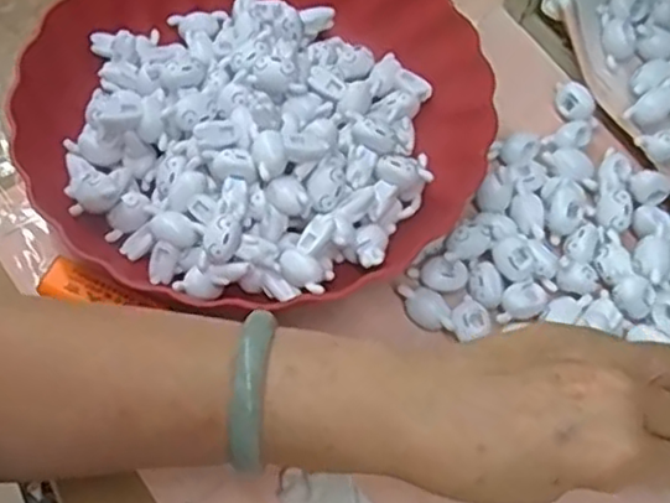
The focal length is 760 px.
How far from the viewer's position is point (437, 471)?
0.932ft

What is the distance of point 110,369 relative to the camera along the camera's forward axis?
10.64 inches

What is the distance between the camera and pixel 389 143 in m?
0.40

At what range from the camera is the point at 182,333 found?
0.945 ft

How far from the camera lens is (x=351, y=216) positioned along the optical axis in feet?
1.27

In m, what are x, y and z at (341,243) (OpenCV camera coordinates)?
(0.003, -0.003, 0.374)

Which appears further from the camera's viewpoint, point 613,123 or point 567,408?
point 613,123

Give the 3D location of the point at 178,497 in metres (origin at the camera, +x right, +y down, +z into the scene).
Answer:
(-0.071, 0.112, 0.334)

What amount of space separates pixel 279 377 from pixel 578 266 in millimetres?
183

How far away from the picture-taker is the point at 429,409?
283 mm

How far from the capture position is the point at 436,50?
0.45 meters

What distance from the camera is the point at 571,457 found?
27.7 centimetres

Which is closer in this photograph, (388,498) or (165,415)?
(165,415)

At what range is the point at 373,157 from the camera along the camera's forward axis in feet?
1.32

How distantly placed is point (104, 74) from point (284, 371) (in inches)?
8.98

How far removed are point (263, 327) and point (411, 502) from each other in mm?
115

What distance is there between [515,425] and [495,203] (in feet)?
0.54

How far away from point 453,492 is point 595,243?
0.18 meters

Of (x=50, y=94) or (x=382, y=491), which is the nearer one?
(x=382, y=491)

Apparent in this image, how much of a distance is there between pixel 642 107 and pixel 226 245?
24.5 centimetres

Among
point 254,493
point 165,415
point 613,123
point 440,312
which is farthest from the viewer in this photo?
point 613,123

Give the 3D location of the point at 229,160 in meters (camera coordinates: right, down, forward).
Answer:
(-0.053, -0.044, 0.379)

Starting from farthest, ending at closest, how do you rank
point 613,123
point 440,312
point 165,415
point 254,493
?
point 613,123 → point 440,312 → point 254,493 → point 165,415
